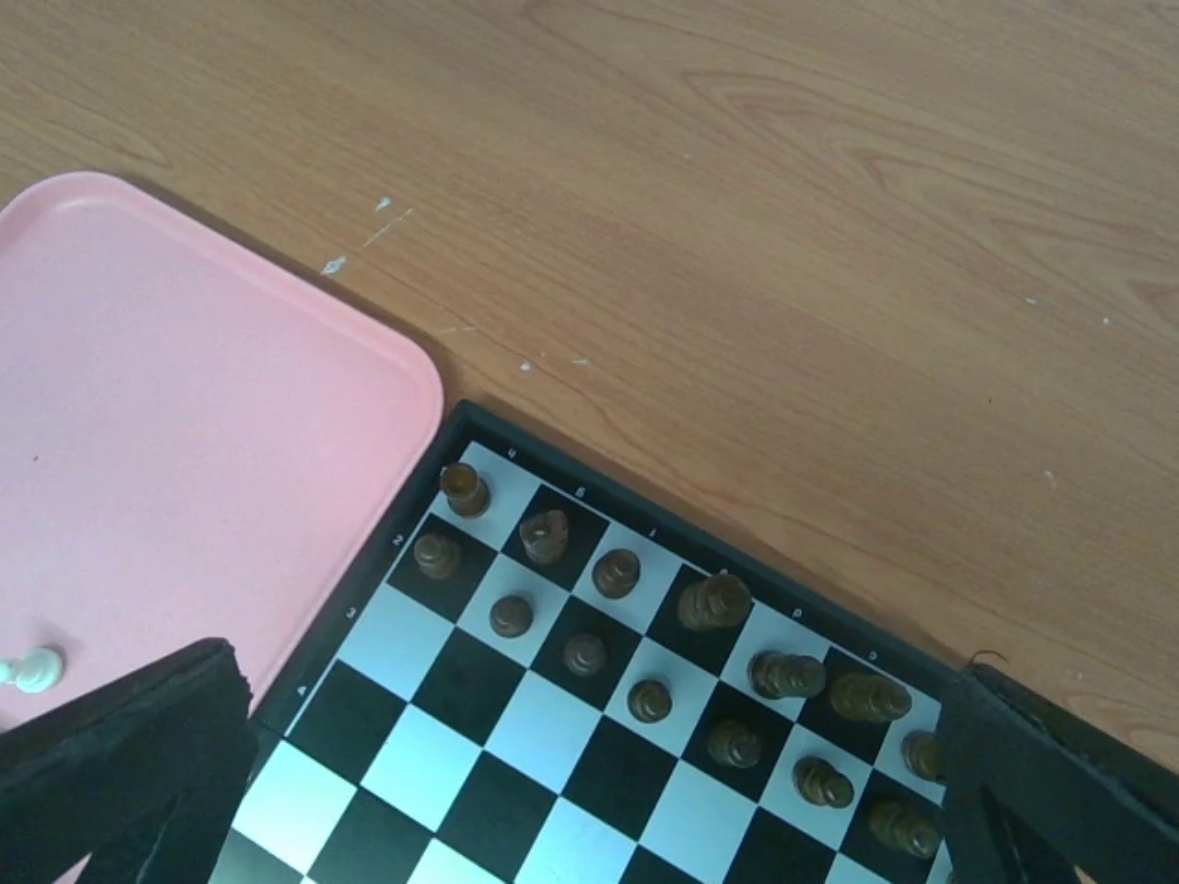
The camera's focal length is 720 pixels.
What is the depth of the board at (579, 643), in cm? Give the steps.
Real size: about 22.6 cm
Edges: (303, 643), (901, 643)
Size in pixels = 901 - 303 = 598 px
Distance from the camera = focal length * real size / size in pixels = 720 * 22.6 / 598 = 27.2 cm
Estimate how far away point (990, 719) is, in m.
0.080
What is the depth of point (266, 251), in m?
0.329
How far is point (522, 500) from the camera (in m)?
0.284
